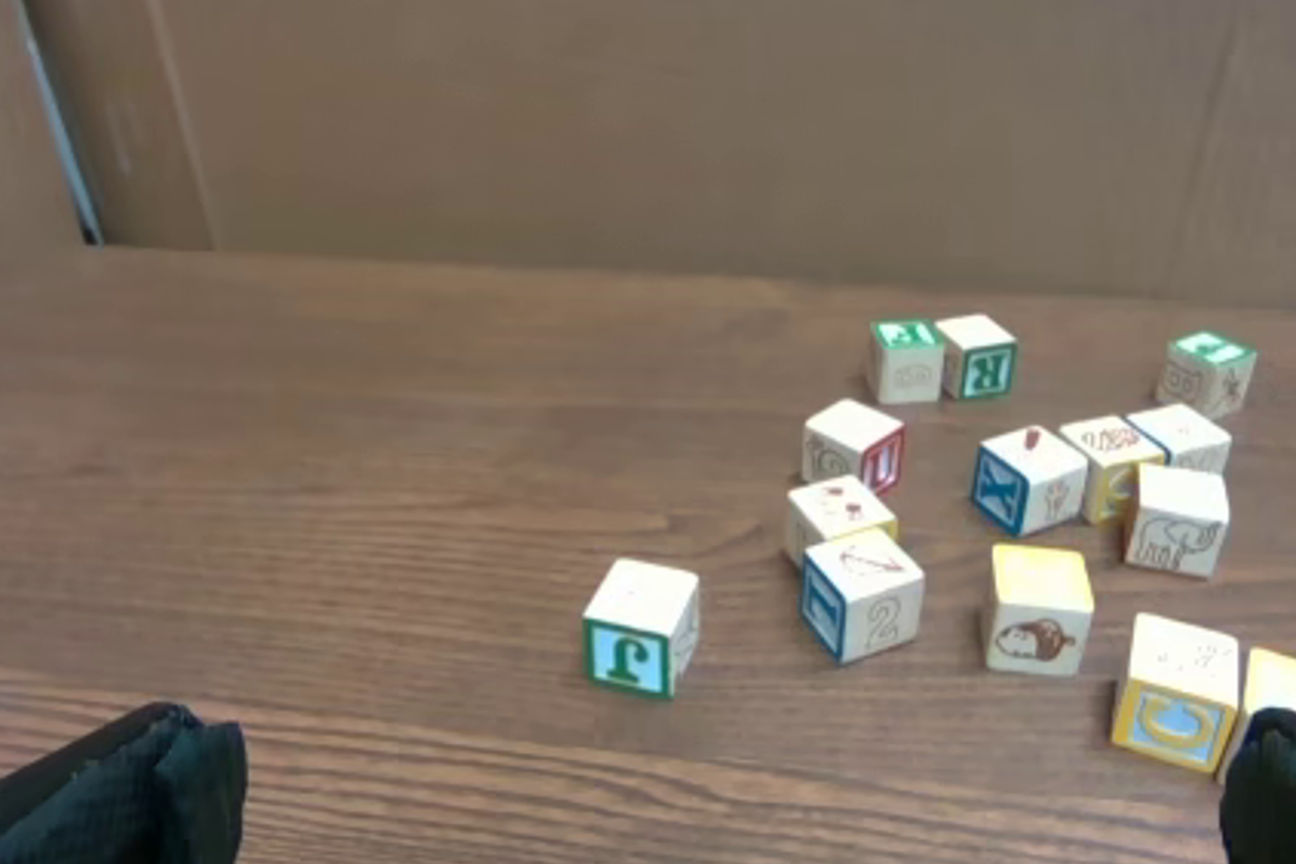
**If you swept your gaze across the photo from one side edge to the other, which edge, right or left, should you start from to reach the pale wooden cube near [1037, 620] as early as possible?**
right

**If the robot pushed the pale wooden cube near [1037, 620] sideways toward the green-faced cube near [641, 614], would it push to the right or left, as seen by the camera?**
left

